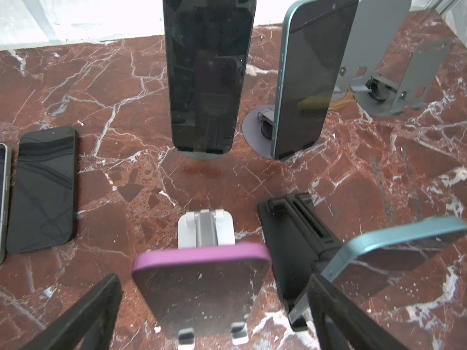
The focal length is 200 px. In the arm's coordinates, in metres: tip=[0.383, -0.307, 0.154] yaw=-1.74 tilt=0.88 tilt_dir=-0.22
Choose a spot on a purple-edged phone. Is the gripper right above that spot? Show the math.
Purple-edged phone: at (202, 296)
Spot straight below the gripper: (211, 285)
Gap right in the picture ≈ -0.005 m
Gap up in the picture ≈ -0.006 m
Picture right, in the arm's axes = (cos(yaw), sin(yaw)) = (cos(-1.74), sin(-1.74)) = (-0.168, -0.986)
Picture up, in the arm's axes = (-sin(yaw), cos(yaw)) = (0.986, -0.168)
Move = gap right · picture right + gap up · picture up = -0.005 · (-0.168, -0.986) + (-0.006) · (0.986, -0.168) = (-0.005, 0.006) m
Goal = tip + move = (0.383, -0.307) + (-0.005, 0.006) = (0.378, -0.301) m
Distance to move = √((-0.005)² + 0.006²) = 0.008 m
Lined up (within 0.02 m)? 0.008 < 0.02, so yes
